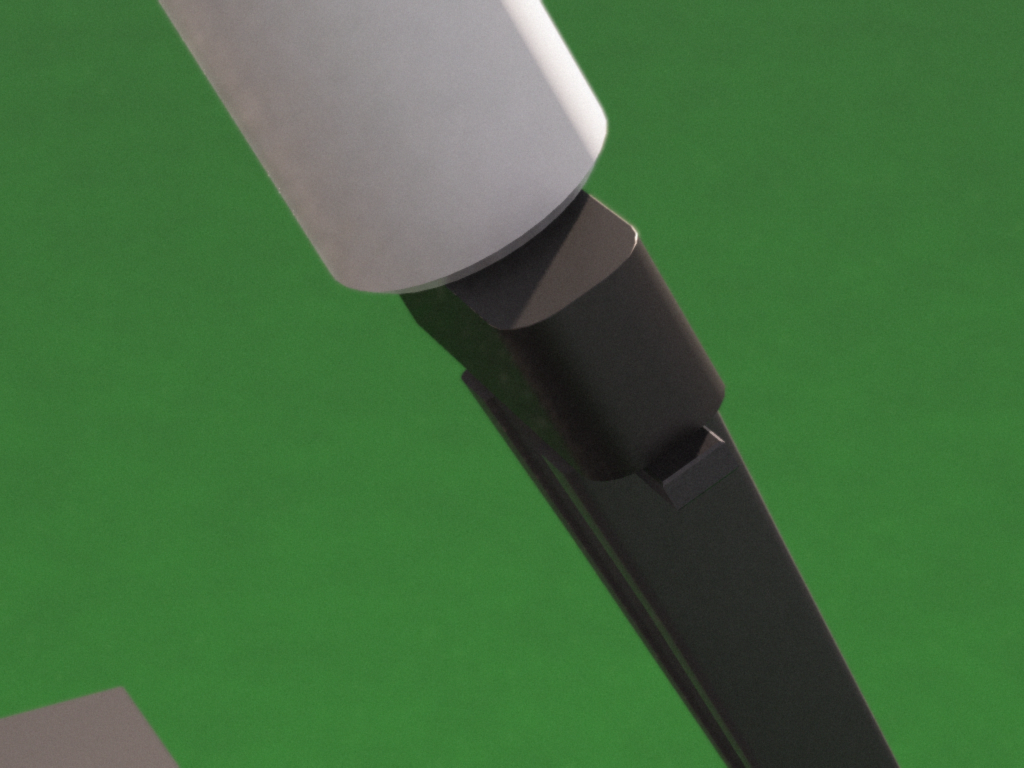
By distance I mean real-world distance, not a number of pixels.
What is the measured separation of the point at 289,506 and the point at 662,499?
2137mm

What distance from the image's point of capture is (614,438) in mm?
590

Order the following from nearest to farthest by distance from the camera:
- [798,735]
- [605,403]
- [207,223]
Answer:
[605,403]
[798,735]
[207,223]

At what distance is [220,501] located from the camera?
275.6 centimetres

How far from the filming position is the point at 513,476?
279.2 centimetres

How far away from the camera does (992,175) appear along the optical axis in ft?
10.537

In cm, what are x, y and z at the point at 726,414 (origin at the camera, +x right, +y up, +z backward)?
(16.3, -2.3, -287.3)

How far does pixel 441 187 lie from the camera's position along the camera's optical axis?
59.1 cm

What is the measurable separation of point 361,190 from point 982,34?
2903 millimetres

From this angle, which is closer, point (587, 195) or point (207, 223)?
point (587, 195)

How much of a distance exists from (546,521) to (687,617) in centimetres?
210.7

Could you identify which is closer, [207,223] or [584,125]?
[584,125]

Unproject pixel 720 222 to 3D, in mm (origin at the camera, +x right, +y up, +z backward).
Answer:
(172, 134, -3132)

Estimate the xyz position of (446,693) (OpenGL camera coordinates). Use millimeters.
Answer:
(-44, -209, -2558)

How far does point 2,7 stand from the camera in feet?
11.330

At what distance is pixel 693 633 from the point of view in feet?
2.092

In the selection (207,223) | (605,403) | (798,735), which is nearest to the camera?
(605,403)

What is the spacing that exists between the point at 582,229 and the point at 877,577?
6.932 ft

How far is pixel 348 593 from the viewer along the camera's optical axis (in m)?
2.658

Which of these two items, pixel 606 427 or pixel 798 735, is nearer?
pixel 606 427

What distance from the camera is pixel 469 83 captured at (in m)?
0.586

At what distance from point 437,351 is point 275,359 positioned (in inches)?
4.96

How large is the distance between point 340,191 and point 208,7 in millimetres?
37
